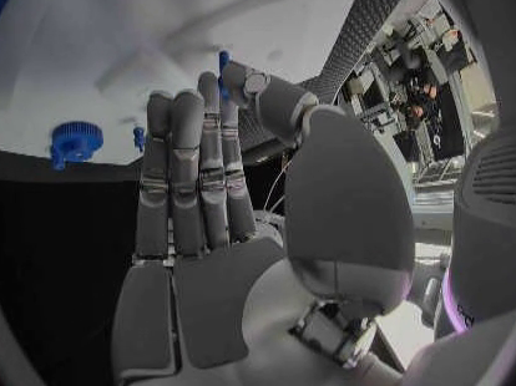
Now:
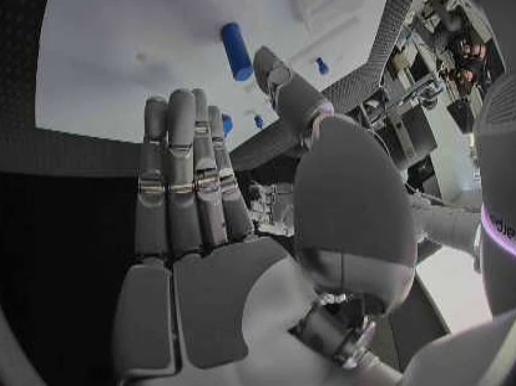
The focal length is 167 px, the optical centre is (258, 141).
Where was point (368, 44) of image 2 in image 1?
[324, 46]
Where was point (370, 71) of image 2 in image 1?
[323, 88]
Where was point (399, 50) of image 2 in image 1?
[356, 75]
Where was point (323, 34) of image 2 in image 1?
out of view
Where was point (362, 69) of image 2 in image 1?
[311, 83]
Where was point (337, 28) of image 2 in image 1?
out of view
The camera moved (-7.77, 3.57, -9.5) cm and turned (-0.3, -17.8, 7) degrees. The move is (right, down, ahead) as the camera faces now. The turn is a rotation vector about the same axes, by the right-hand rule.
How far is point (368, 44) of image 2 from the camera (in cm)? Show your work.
Same point in image 1: (324, 46)
Lens distortion: too large to triangulate
Estimated depth ≈ 23.9 cm
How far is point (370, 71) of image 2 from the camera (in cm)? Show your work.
Same point in image 1: (323, 88)
Lens distortion: too large to triangulate
Estimated depth ≈ 36.8 cm
